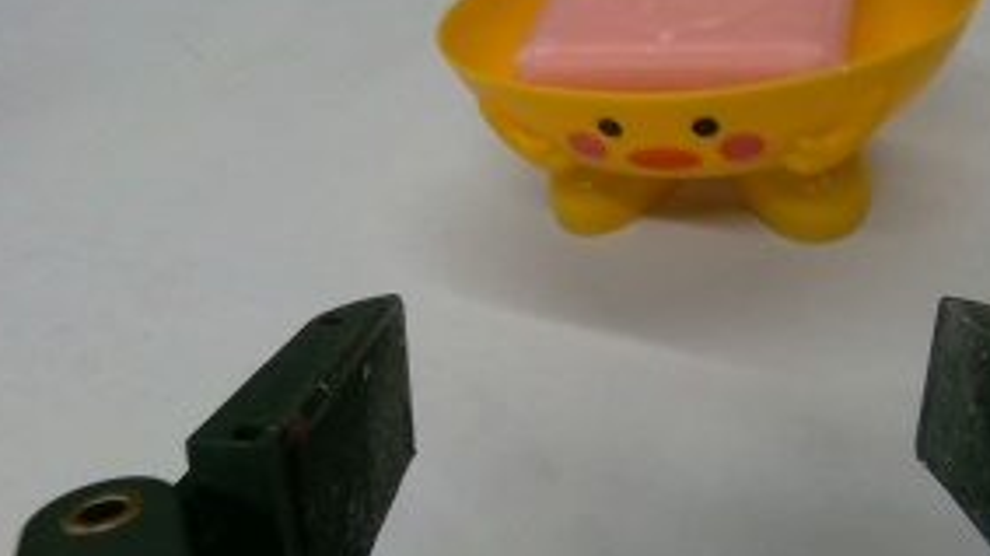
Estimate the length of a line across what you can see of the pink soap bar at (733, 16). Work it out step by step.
True span ≈ 7.2 cm
Opposite edges: (534, 27), (852, 10)
Apparent span = √((852 - 534)² + (27 - 10)²) = 318 px
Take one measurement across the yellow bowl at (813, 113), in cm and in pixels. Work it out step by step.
True span ≈ 10.4 cm
Opposite edges: (460, 75), (932, 75)
Apparent span = 932 - 460 = 472 px
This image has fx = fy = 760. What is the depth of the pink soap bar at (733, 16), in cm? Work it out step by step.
Depth = focal length × true span / apparent span = 760 × 7.2 / 318 = 17.2 cm
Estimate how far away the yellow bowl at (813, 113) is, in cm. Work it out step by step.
Depth = focal length × true span / apparent span = 760 × 10.4 / 472 = 16.7 cm
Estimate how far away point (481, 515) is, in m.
0.172
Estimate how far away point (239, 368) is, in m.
0.218
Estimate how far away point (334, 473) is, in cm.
7.7
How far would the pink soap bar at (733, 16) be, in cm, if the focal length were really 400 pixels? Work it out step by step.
Depth = focal length × true span / apparent span = 400 × 7.2 / 318 = 9.1 cm
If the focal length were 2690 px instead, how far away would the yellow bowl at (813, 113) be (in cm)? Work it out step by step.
Depth = focal length × true span / apparent span = 2690 × 10.4 / 472 = 59.3 cm
